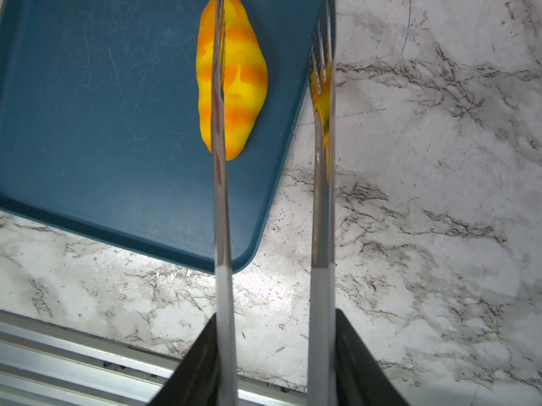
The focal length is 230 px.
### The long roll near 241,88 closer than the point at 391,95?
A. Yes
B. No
A

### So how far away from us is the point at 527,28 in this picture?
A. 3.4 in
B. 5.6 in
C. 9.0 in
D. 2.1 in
C

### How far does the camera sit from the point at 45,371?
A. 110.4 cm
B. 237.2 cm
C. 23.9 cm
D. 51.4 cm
C

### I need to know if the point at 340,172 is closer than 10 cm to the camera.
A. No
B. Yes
A

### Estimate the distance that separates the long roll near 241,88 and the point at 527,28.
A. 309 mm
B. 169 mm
A

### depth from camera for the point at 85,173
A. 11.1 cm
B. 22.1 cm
B

